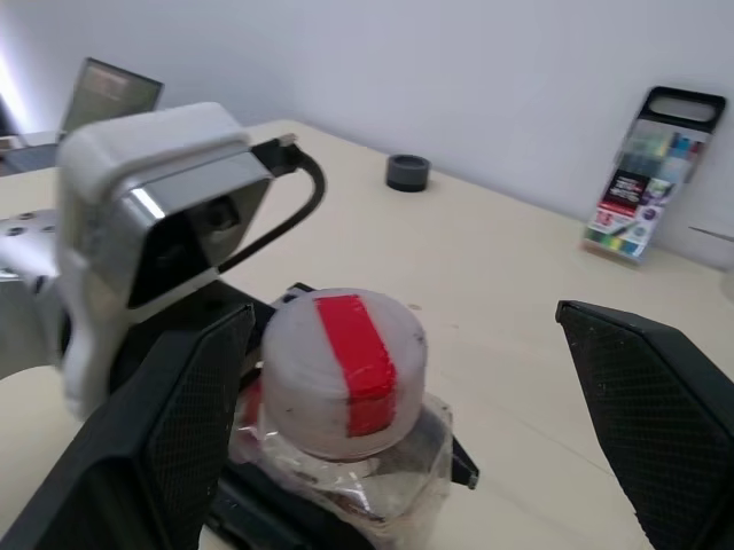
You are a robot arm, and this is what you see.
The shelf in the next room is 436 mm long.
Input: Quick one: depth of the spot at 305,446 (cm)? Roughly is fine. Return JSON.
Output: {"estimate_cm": 10}
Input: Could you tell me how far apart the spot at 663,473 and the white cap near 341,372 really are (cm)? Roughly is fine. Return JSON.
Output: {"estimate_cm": 6}
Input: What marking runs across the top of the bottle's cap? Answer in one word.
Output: Stripe
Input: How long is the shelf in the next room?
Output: 436 mm
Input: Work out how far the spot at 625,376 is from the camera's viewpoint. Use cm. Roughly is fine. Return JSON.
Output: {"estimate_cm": 8}
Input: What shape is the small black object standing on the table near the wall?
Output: It is a short, round cylinder.
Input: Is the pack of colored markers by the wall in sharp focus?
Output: No, it's slightly blurry
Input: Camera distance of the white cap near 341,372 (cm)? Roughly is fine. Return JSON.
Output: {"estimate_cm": 9}
